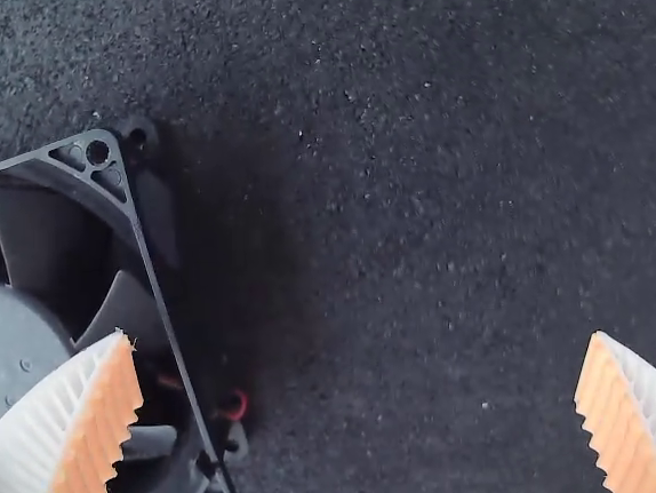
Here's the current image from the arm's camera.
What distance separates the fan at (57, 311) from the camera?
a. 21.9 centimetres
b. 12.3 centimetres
b
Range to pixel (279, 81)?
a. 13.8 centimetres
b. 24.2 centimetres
a
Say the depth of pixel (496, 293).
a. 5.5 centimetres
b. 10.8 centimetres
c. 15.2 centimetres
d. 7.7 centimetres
c
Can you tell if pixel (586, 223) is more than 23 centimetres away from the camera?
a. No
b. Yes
a
